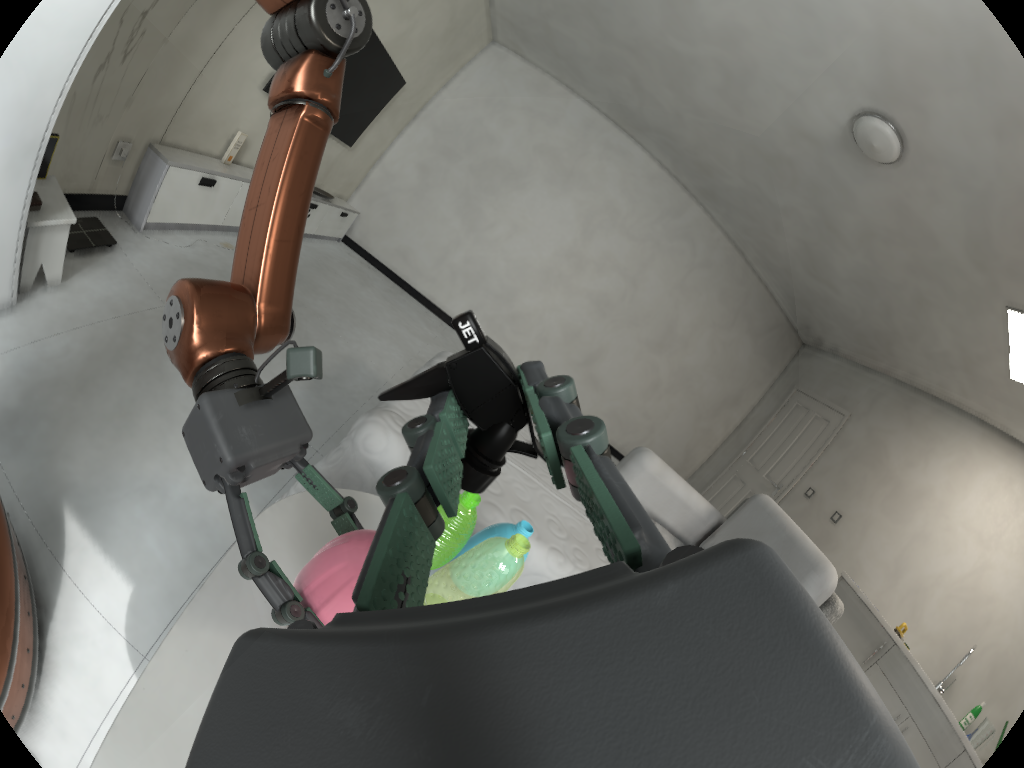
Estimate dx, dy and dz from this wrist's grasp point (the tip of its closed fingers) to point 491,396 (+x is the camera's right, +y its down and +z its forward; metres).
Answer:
(-0.001, -0.008, 0.008)

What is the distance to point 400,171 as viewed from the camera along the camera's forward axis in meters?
2.972

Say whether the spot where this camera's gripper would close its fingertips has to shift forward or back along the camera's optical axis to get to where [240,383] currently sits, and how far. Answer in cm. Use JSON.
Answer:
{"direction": "forward", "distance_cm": 5.6}

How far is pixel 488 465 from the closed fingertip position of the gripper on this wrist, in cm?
3.1

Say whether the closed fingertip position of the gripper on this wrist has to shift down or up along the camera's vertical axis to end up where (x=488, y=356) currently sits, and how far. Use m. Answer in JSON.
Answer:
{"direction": "up", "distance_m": 0.027}

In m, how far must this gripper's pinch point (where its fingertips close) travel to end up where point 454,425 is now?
0.020

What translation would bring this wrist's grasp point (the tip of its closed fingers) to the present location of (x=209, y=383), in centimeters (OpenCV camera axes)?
(-22.2, -1.4, 4.3)

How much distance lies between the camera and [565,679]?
30 mm

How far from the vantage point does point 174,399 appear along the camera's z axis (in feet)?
2.274

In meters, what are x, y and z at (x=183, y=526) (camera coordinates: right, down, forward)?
(-0.688, 0.299, 0.505)

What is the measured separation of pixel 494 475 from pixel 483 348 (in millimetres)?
67

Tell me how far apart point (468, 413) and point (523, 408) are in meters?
0.027

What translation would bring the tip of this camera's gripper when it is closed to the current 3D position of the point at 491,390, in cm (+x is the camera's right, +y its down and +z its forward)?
(-0.1, -1.1, 0.7)

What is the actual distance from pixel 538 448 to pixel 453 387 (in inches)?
2.15

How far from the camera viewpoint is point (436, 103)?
9.040 feet

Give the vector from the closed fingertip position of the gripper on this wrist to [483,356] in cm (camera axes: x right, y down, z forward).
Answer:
(-0.4, -2.7, 0.0)

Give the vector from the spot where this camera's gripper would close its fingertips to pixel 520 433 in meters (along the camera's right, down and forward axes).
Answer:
(0.038, 0.156, 1.080)

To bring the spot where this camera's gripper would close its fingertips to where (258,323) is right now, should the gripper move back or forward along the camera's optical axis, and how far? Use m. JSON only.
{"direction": "forward", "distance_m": 0.109}

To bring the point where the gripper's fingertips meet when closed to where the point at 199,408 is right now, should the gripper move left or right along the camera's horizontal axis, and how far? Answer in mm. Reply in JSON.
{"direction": "left", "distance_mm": 208}

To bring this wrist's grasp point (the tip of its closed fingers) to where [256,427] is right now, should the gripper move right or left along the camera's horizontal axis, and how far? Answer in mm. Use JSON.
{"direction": "left", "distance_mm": 178}
